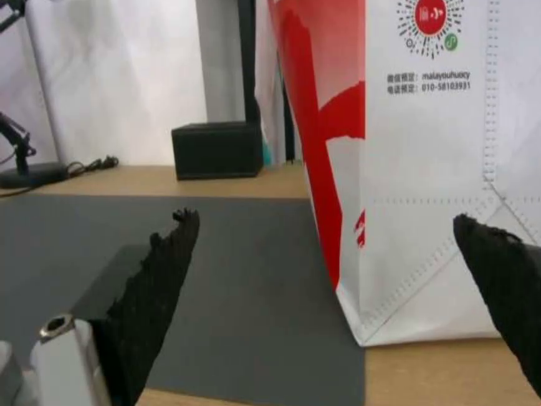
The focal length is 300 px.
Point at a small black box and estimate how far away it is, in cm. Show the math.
Location: (210, 150)
Edge pixels: (174, 152), (262, 148)
Span in the image = sqrt((262 - 174)**2 + (152 - 148)**2) = 88 px
True span ~ 21.1 cm
Depth = focal length * true span / span in the image = 300 * 21.1 / 88 = 71.9 cm
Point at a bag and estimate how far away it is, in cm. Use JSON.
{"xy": [441, 108], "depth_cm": 21.4}
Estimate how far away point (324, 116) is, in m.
0.247
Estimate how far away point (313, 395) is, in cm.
22.6
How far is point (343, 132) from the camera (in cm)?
23.5
